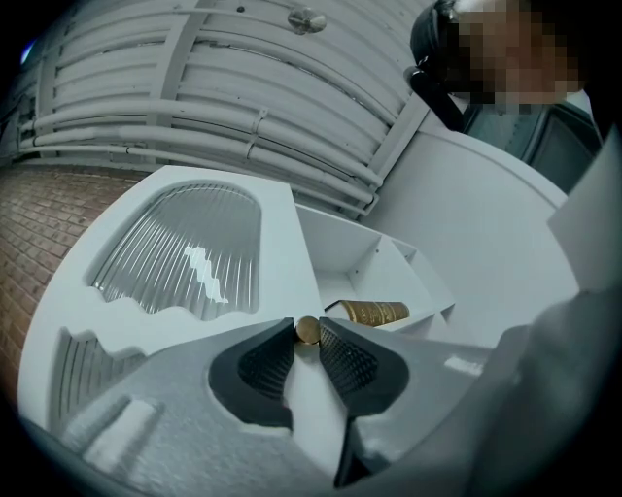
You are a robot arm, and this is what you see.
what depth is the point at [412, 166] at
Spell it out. One hundred centimetres
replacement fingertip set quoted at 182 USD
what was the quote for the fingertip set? 182 USD
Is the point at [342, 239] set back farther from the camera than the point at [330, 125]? No
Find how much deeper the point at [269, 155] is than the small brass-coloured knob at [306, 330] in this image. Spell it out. Sixty-six centimetres
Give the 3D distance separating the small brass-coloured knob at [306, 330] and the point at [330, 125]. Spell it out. One hundred forty-three centimetres
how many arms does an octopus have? eight
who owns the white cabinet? can't tell from the photo
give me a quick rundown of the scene A gripper with dark textured fingertips is in front of a white cabinet with a ribbed clear panel and wavy trim. Next to the panel are open white compartments, one holding a gold-brown item. There's a brick wall on the left and a white ceiling with pipes overhead.
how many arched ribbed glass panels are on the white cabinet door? There is one arched ribbed panel.
